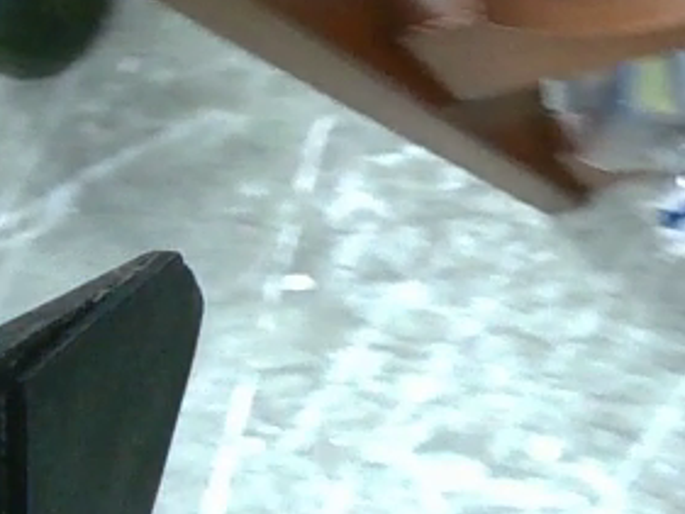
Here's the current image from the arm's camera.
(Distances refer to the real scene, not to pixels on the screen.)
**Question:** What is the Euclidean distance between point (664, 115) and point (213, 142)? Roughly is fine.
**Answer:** 22 cm

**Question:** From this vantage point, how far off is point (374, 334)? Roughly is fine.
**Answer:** 39 cm

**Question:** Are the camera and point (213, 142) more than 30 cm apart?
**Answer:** yes

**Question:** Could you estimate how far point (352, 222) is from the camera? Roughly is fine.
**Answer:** 40 cm

